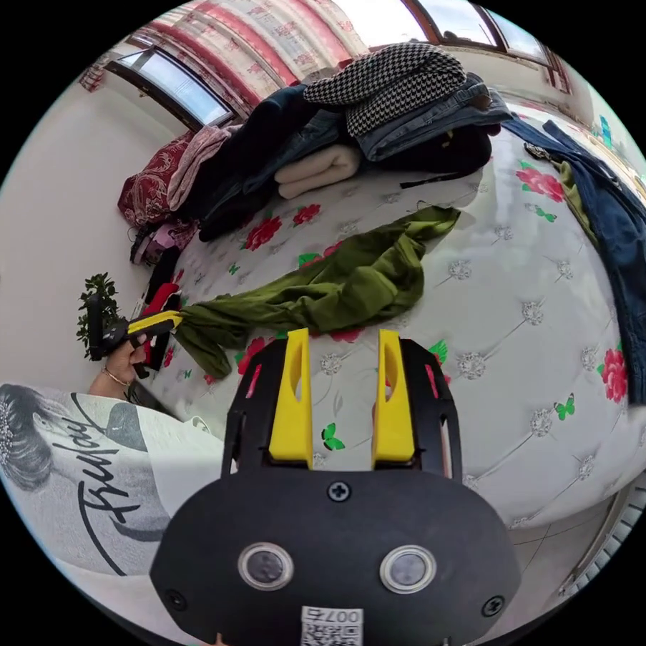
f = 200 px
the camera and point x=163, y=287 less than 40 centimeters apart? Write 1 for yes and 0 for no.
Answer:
0
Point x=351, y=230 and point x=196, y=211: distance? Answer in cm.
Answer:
A straight line from point x=351, y=230 to point x=196, y=211 would be 53.6 centimeters long.
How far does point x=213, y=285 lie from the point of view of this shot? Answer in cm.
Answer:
Along the camera's viewing axis, point x=213, y=285 is 50.4 centimeters out.
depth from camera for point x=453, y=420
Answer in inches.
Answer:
Point x=453, y=420 appears at a camera distance of 2.4 inches.
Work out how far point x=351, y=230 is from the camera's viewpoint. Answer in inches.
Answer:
Along the camera's viewing axis, point x=351, y=230 is 12.8 inches out.
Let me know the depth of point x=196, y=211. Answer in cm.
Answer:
Point x=196, y=211 is at a depth of 52.7 centimeters.
